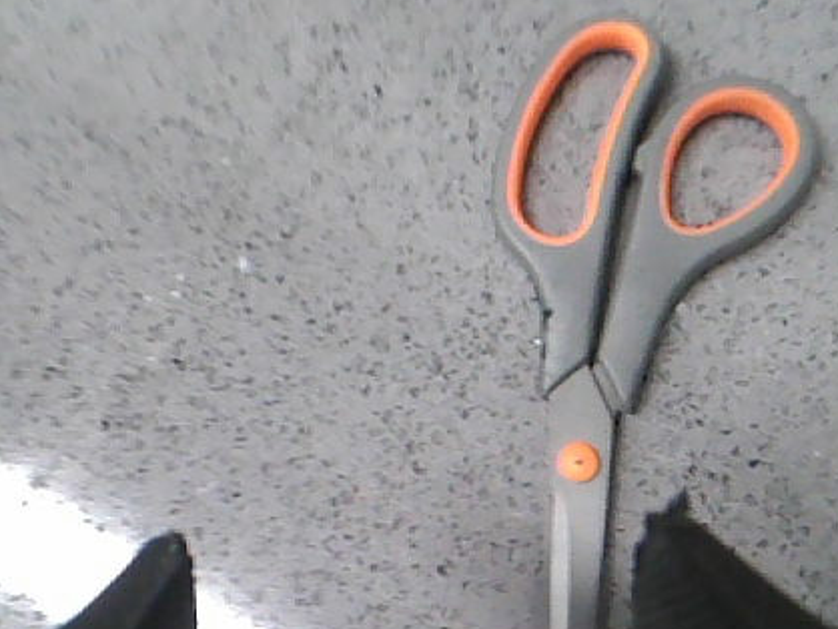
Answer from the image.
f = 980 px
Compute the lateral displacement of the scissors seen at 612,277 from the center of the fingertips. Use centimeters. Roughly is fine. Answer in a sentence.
Seen from the wrist camera, the scissors seen at 612,277 is offset from the fingertips by 5 cm right.
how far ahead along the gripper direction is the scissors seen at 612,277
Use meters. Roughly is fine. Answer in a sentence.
Ignoring sideways offset, the scissors seen at 612,277 is ahead of the fingertips along the approach axis by 0.14 m.
